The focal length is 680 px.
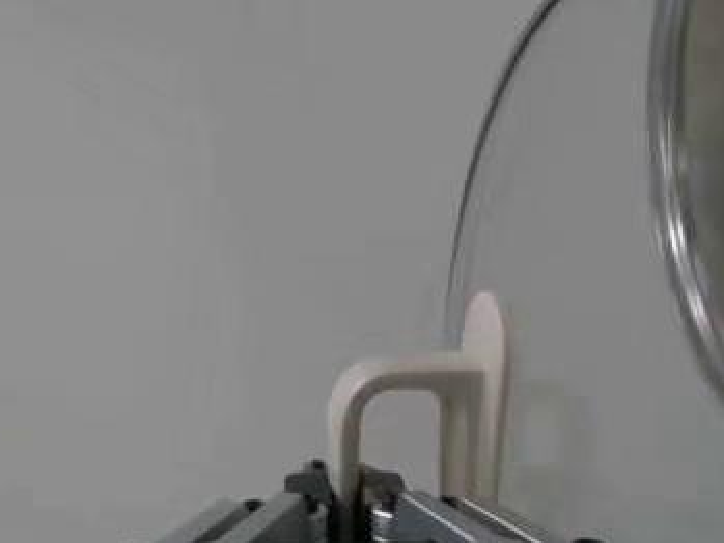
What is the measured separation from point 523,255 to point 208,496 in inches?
12.34

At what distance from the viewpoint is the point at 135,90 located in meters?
0.54

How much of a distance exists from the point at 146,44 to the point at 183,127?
73mm

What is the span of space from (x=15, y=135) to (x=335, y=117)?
0.870 ft

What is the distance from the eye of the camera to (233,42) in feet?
1.77

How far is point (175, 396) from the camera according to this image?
1.776 ft

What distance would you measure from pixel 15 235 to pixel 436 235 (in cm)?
34.6

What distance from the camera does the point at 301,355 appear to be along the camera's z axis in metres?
0.54

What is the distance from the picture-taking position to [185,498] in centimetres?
54.1

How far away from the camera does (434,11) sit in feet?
1.74

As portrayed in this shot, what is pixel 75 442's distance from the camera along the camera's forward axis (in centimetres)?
54.7

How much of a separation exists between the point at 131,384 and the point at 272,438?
125mm

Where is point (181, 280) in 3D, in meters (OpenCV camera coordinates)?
(-0.146, 0.008, 0.542)

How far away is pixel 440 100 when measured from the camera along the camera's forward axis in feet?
1.74

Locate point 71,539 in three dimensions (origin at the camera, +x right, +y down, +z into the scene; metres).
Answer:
(-0.247, 0.228, 0.546)

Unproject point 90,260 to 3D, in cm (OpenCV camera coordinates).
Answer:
(-22.4, -0.9, 54.6)

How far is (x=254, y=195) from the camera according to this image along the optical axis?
0.54m

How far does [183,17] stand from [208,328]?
9.69 inches
